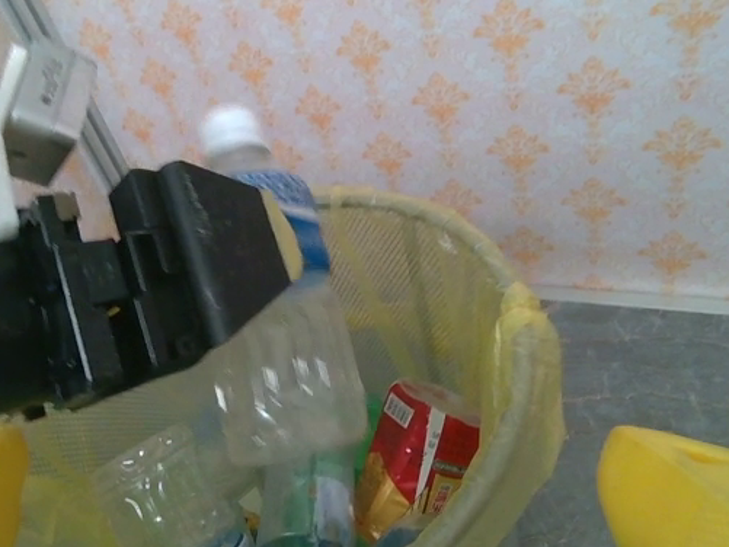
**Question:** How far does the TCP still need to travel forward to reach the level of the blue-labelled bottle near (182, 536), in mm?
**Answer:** Roughly 136 mm ahead of the tips.

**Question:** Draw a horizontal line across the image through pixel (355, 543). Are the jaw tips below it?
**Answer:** No.

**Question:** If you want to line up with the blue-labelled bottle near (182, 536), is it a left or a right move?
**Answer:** Confirmed: left.

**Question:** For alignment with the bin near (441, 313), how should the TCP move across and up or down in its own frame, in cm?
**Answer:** Aligning the claw with the bin near (441, 313) in gripper coordinates takes 7.7 cm to the right and 11.8 cm down.

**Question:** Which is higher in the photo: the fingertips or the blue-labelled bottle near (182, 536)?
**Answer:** The fingertips are higher in the photo.

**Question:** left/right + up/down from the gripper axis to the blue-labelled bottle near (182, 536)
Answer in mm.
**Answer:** It's 71 mm to the left and 205 mm down in the gripper's frame.

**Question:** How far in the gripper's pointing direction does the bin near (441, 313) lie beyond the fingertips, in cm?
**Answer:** 22.1 cm in the pointing direction.

